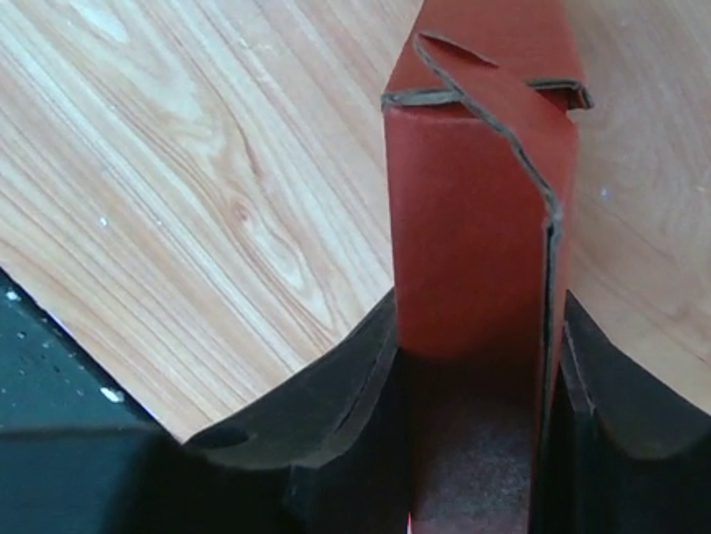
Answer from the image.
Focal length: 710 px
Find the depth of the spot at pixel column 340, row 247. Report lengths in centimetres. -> approx. 20.3 cm
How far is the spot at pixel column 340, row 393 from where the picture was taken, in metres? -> approx. 0.091 m
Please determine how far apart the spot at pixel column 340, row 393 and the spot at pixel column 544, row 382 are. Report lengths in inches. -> approx. 1.1 in
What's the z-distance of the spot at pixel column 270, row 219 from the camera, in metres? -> approx. 0.204 m
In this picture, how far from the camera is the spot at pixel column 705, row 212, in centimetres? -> approx. 17.3 cm
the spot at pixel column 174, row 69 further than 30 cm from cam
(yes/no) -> no
